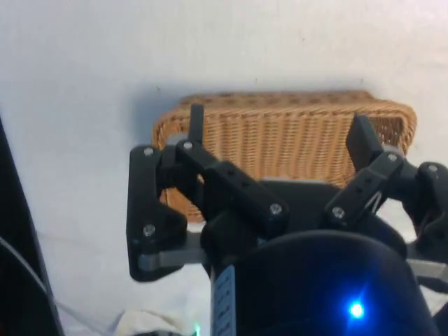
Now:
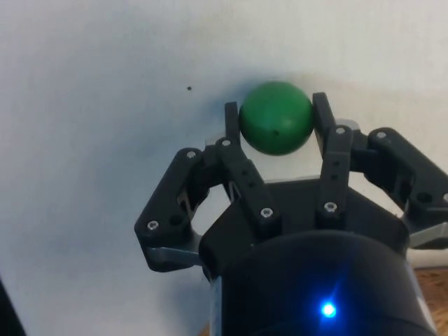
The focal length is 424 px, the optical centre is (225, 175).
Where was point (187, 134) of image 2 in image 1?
out of view
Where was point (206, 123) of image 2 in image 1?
out of view
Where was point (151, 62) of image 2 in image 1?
out of view
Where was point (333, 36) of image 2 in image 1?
out of view
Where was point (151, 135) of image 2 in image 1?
out of view
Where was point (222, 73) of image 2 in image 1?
out of view
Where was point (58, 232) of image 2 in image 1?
[42, 41]
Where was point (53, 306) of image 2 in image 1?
[35, 117]
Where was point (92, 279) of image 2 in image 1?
[69, 91]
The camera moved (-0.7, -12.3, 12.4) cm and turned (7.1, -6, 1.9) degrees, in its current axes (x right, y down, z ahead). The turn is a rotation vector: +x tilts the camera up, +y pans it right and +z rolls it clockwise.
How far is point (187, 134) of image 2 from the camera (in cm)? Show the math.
Same point in image 1: out of view, so can't triangulate
Estimated depth ≈ 29.4 cm
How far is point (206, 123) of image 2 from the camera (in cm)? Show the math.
Same point in image 1: out of view, so can't triangulate
Estimated depth ≈ 28.9 cm
